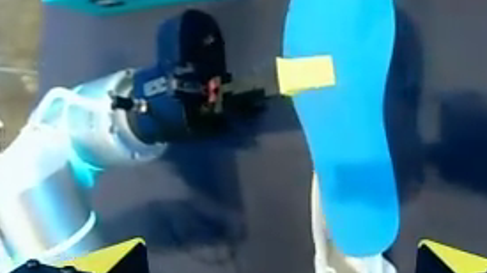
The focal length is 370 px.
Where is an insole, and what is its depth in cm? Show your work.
Pixel: (339, 13)
Edge pixels: (293, 99), (384, 97)
Apparent size = √((384 − 293)² + (99 − 97)²) = 91 px
Actual size ≈ 6.7 cm
Depth = focal length × actual size ÷ apparent size = 370 × 6.7 ÷ 91 = 27.2 cm
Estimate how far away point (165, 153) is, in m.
0.619
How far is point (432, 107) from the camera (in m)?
0.471
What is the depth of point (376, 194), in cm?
26.9
